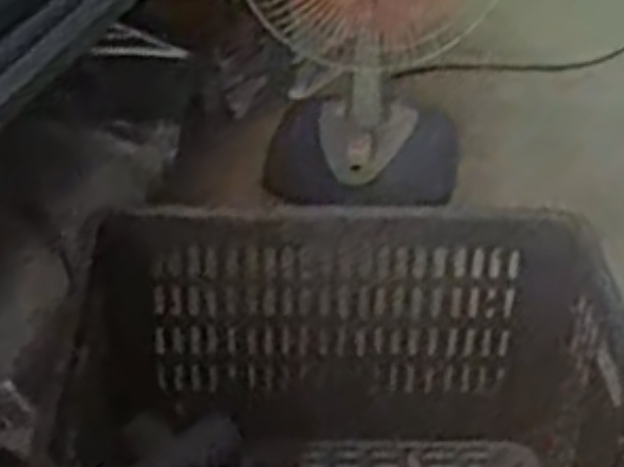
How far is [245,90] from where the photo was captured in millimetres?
1915

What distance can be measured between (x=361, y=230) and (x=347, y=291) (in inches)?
2.81

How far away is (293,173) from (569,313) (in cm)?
68.9

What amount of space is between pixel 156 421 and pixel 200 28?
848mm

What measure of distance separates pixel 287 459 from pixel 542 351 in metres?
0.27

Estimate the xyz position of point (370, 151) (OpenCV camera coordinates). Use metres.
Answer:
(0.082, -0.114, 1.706)

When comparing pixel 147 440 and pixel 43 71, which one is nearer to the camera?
pixel 43 71

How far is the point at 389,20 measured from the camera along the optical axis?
5.765 ft

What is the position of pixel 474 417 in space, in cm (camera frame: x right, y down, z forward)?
(16.3, 18.4, 124.5)

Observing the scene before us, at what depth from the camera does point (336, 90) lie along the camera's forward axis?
1.76 m

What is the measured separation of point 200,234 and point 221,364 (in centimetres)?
14.1

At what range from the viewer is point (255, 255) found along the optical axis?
1.14 m

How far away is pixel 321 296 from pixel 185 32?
2.787 ft

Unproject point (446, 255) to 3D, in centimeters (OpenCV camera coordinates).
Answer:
(12.5, 2.0, 113.6)

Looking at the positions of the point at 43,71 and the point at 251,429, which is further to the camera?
the point at 251,429

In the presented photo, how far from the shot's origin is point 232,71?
6.182ft

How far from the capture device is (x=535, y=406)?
1.24 m

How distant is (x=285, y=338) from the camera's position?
1186mm

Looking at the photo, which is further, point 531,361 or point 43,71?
point 531,361

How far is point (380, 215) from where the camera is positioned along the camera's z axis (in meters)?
1.11

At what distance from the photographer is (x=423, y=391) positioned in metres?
1.22
